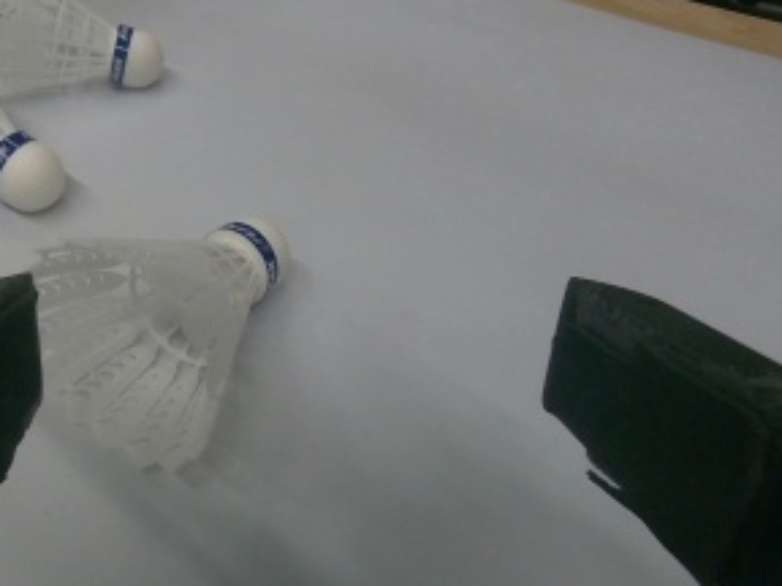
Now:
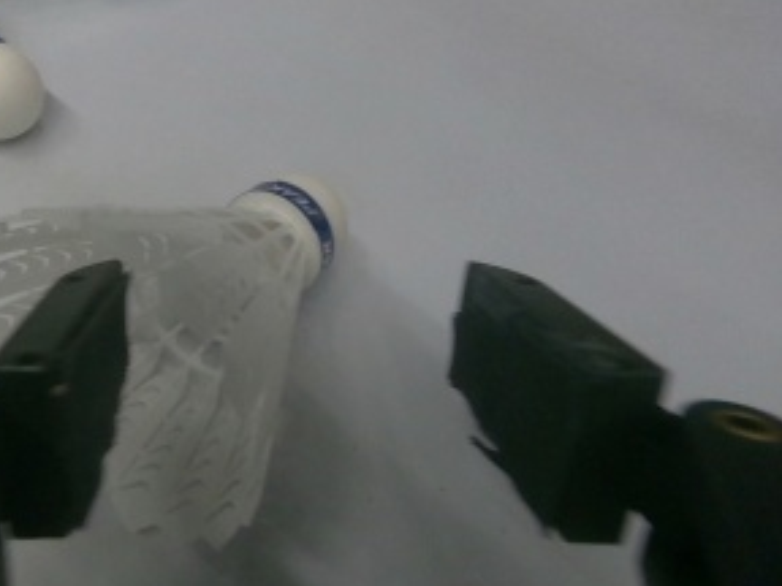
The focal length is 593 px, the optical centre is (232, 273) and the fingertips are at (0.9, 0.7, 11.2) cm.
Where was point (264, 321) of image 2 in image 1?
[218, 316]
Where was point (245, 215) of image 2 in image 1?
[210, 244]
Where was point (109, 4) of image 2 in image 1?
[112, 106]
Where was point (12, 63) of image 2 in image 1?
[41, 155]
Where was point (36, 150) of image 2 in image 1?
[61, 217]
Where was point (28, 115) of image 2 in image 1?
[54, 192]
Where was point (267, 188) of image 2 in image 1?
[227, 227]
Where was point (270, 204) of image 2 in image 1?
[229, 238]
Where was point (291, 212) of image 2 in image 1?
[244, 243]
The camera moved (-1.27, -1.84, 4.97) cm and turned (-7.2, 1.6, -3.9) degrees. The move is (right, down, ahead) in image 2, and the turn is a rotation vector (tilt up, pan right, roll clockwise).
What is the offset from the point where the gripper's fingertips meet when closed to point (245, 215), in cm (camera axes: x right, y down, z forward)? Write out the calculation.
In image 1: (210, 244)
Lens distortion: small
With the camera's turn undone = (210, 244) rotated by (7.2, -1.6, 3.9) degrees = (198, 166)
Disparity in y = 166 − 215 = -49 px
Pixels from centre = 166 − 273 = -107 px
Depth = (focal length × move down − pixels from centre × move ahead) ÷ disparity = (593 × (-1.84) − (-107) × 4.97) ÷ (-49) = (-1091.12 − (-531.79)) ÷ (-49) = -559.33 ÷ (-49) = 11.4 cm
Right of the camera = (x − centre x) × depth ÷ focal length = (245 − 232) × 11.4 ÷ 593 = 0.2 cm
Down from the camera = (y − centre y) × depth ÷ focal length = (215 − 273) × 11.4 ÷ 593 = -1.1 cm
Offset = (right, down, depth) − fingertips = (0.2, -1.1, 11.4) − (0.9, 0.7, 11.2) = (-0.7, -1.8, 0.2) cm
If I closed now, would that point be between the fingertips? maybe
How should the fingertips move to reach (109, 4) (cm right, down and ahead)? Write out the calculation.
In image 1: (112, 106)
Lens distortion: small
With the camera's turn undone = (112, 106) rotated by (7.2, -1.6, 3.9) degrees = (104, 12)
Disparity in y = 12 − 4 = 8 px, too small to triangulate
Depth by eye ≈ 20.9 cm
Right of the camera = (x − centre x) × depth ÷ focal length = (109 − 232) × 20.9 ÷ 593 = -4.3 cm
Down from the camera = (y − centre y) × depth ÷ focal length = (4 − 273) × 20.9 ÷ 593 = -9.5 cm
Offset = (right, down, depth) − fingertips = (-4.3, -9.5, 20.9) − (0.9, 0.7, 11.2) = (-5.2, -10.2, 9.7) cm
If I closed now, would that point be between the fingertips? no
